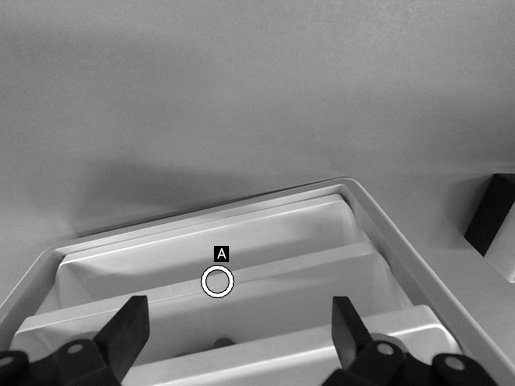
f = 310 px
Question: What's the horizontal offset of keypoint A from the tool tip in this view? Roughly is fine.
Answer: 19 millimetres to the left

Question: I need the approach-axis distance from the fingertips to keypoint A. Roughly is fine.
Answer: 48 millimetres

